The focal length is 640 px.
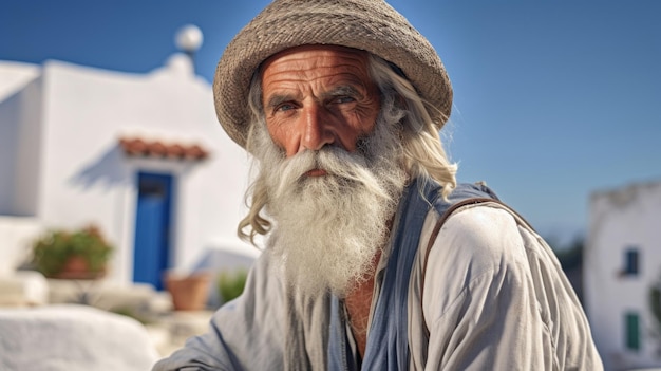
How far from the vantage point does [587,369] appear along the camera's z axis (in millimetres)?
1527

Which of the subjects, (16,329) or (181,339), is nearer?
(16,329)

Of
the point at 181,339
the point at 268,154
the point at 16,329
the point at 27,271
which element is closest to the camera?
the point at 268,154

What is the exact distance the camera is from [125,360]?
247 cm

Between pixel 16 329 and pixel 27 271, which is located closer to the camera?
pixel 16 329

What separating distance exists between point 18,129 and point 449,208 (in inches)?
443

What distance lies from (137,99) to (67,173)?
1835 millimetres

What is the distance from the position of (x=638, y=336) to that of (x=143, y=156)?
1488 centimetres

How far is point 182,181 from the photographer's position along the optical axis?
1160 cm

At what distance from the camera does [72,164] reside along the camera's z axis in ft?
35.2

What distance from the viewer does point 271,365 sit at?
1908 millimetres

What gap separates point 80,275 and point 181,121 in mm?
3423

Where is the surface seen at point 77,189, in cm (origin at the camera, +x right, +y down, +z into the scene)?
(-427, 7, 1076)

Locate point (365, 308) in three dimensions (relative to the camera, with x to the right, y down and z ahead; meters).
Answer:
(0.10, 0.34, 1.78)

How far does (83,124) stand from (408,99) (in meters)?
10.2

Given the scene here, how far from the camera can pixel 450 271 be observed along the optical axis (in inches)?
54.4

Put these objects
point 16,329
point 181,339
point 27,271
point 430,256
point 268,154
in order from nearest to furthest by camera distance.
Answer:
point 430,256 < point 268,154 < point 16,329 < point 181,339 < point 27,271

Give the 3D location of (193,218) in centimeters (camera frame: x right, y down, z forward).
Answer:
(-252, 60, 1176)

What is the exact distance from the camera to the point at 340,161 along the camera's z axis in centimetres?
162

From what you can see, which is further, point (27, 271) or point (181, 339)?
point (27, 271)

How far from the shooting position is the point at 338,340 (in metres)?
1.76

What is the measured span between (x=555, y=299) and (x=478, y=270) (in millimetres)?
253

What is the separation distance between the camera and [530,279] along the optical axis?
1.38 m
